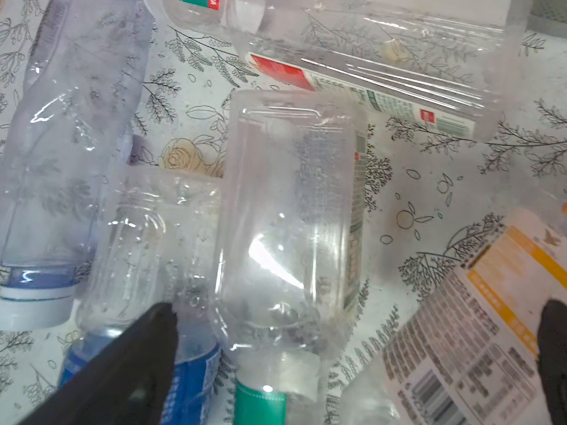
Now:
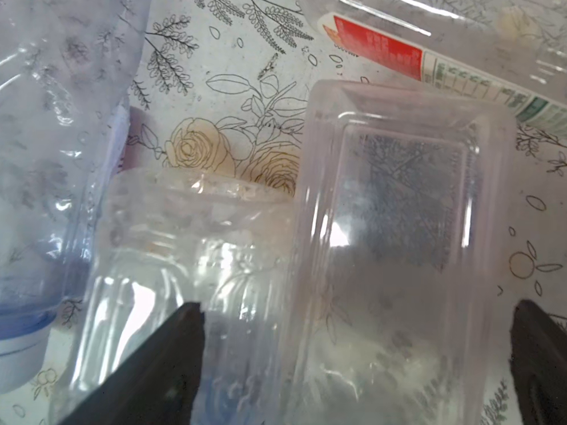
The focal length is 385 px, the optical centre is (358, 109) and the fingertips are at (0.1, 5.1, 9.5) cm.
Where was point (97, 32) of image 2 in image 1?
[111, 85]
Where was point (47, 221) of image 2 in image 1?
[75, 222]
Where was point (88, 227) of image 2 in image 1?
[101, 221]
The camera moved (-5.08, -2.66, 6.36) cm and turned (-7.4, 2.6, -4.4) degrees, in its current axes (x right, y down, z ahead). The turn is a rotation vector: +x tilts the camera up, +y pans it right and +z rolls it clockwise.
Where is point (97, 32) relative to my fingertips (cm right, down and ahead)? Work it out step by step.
Match in image 1: (111, 85)
Lens distortion: small, but non-square pixels can throw off triangulation
Depth ≈ 15.7 cm
Right of the camera ≈ -10.6 cm
Down from the camera ≈ -2.9 cm
From the fingertips = (right, down, depth) − fingertips = (-10.6, -2.9, 15.7) − (0.1, 5.1, 9.5) = (-10.7, -8.0, 6.2) cm
Between the fingers? no
